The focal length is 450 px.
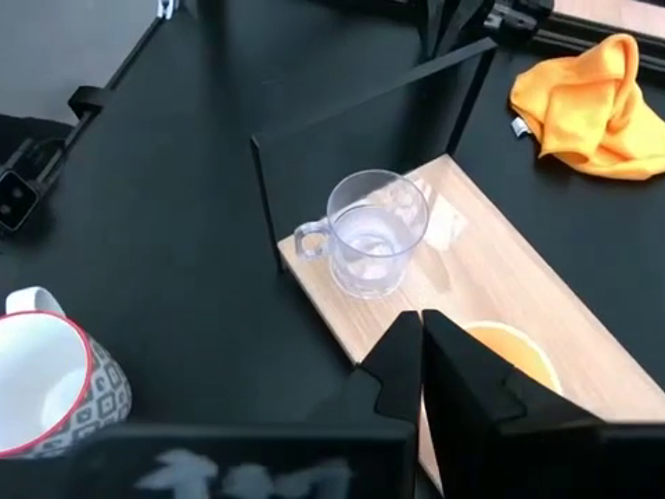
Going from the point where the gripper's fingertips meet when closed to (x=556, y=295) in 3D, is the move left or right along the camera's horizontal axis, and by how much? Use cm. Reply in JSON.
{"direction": "right", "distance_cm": 17.3}

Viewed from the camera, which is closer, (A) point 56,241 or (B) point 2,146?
(A) point 56,241

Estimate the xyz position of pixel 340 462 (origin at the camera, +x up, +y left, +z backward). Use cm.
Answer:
(-1.7, -0.1, -3.5)

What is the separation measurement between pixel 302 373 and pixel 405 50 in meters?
0.433

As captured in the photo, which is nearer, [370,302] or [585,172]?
[370,302]

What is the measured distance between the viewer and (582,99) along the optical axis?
19.94 inches

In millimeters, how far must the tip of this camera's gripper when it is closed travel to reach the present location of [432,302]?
271

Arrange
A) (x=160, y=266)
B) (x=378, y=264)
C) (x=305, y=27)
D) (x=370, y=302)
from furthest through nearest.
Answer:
1. (x=305, y=27)
2. (x=160, y=266)
3. (x=370, y=302)
4. (x=378, y=264)

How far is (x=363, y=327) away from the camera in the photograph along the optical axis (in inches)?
14.14

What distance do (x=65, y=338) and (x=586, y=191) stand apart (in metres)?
0.508

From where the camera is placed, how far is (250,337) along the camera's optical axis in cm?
39.9

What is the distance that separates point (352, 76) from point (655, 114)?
1.319 ft

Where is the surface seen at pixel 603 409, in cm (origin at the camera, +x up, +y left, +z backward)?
(-12.3, -20.8, -32.2)

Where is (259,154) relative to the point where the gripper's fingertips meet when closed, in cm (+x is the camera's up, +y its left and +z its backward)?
(7.6, 6.4, -16.5)

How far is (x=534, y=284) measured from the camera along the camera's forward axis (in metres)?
0.376

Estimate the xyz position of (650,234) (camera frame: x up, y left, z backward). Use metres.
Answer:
(0.016, -0.351, -0.460)

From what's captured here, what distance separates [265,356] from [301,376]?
36 mm

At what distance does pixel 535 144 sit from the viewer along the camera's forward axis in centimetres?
51.5

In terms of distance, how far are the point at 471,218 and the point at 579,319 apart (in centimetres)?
12.9

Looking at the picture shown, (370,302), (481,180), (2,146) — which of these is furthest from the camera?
(2,146)

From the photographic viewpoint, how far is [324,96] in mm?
536

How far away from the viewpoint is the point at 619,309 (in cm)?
41.8

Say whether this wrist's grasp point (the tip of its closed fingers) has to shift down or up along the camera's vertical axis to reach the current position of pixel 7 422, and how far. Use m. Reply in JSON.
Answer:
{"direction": "down", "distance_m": 0.079}

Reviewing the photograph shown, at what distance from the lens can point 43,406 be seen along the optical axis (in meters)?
0.279

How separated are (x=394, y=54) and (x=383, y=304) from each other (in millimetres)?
365

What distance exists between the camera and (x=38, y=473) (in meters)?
0.349
